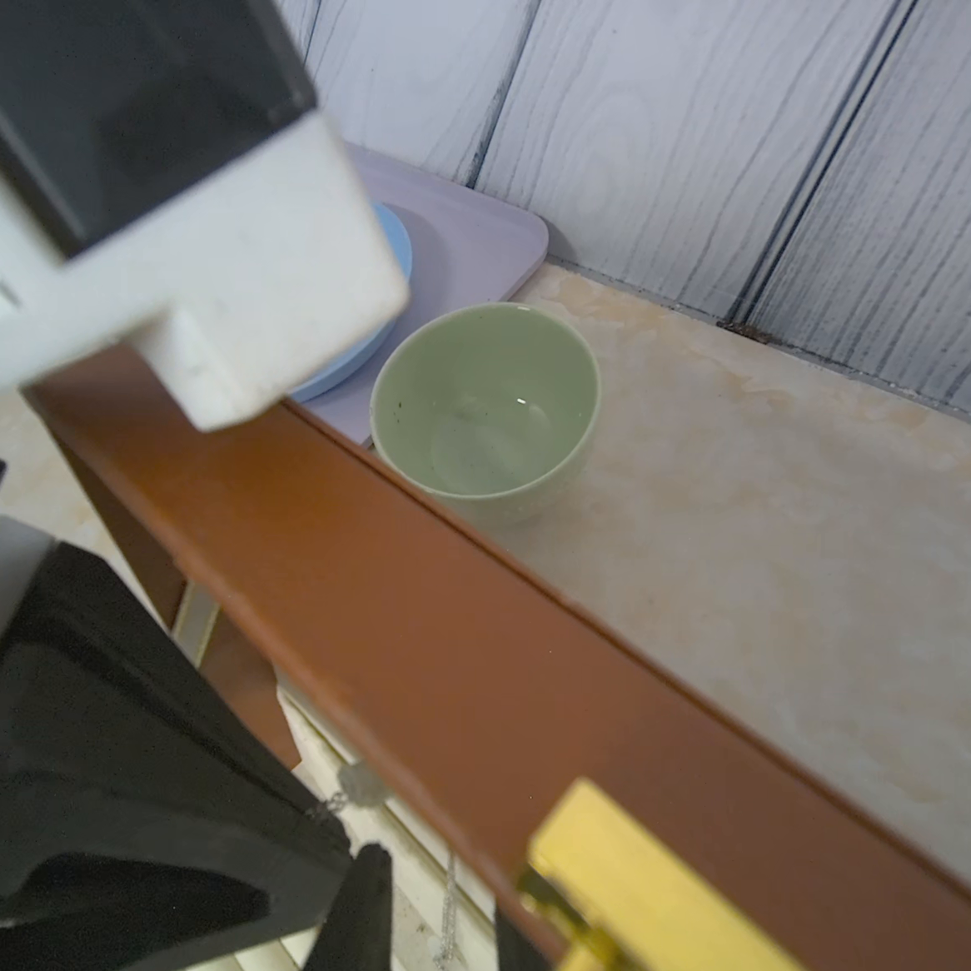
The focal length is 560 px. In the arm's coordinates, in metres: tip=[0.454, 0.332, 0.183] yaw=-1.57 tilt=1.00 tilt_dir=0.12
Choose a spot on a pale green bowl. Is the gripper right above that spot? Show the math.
Pale green bowl: pixel (484, 415)
Where the gripper would land: (515, 867)
Offset right in the image: about -0.003 m
Offset up in the image: about 0.202 m
Image right, in the arm's axes = (cos(yaw), sin(yaw)) = (cos(-1.57), sin(-1.57)) = (0.001, -1.000)
Image up, in the arm's axes = (-sin(yaw), cos(yaw)) = (1.000, 0.001)
Move = offset right * image right + offset up * image up = -0.003 * (0.001, -1.000) + 0.202 * (1.000, 0.001) = (0.202, 0.003) m
New position = tip + move = (0.454, 0.332) + (0.202, 0.003) = (0.656, 0.335) m
Length of the move = sqrt(0.202^2 + 0.003^2) = 0.202 m
Lined up (within 0.02 m)? 0.202 >= 0.02, so no
